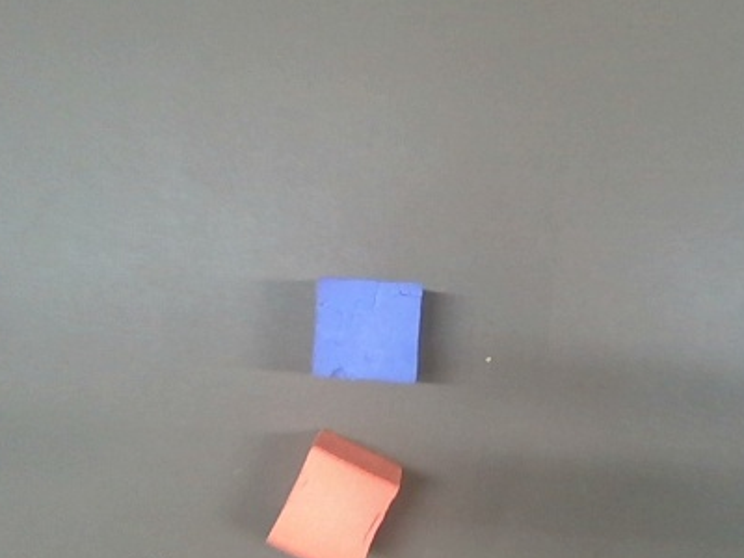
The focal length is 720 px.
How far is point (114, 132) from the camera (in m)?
0.465
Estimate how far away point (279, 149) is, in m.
0.471
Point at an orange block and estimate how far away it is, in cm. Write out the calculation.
Pixel: (345, 490)
Edges: (294, 485), (379, 525)
Span in pixels = sqrt((379 - 294)^2 + (525 - 485)^2) = 94 px
Real span: about 5.6 cm
Depth = focal length * real span / span in pixels = 720 * 5.6 / 94 = 42.9 cm
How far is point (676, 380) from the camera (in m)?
0.490
